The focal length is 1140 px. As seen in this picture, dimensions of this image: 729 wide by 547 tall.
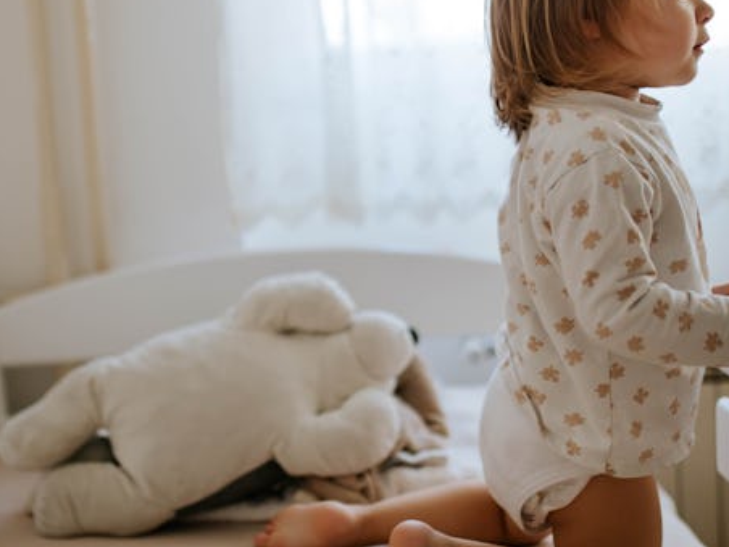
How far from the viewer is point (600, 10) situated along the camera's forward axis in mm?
1215

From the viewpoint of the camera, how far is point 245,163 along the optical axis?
6.85 ft

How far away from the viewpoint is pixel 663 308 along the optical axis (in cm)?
112

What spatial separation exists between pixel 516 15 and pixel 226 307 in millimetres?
975

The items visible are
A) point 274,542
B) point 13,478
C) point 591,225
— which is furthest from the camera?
point 13,478

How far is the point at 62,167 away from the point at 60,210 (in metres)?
0.09

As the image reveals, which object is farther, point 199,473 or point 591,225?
point 199,473

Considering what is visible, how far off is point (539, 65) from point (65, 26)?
1203mm

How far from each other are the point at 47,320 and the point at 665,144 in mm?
1216

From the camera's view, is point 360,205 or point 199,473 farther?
point 360,205

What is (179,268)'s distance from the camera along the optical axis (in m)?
2.05

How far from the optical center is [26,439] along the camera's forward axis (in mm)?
1631

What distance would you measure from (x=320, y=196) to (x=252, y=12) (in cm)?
36

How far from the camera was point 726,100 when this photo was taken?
2090 mm

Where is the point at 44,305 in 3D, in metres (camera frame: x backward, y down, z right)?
(-2.05, 0.06, -0.58)

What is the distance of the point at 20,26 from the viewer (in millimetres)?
2140

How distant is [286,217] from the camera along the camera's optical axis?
2.11m

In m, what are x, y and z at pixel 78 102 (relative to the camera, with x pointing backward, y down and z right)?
(-2.17, -0.33, -0.55)

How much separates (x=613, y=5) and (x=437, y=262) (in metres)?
0.90

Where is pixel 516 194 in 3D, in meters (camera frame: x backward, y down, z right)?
(-1.26, -0.09, 0.17)

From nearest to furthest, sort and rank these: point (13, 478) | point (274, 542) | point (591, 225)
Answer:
point (591, 225) → point (274, 542) → point (13, 478)

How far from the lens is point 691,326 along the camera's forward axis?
3.68ft

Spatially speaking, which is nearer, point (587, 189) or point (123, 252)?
point (587, 189)
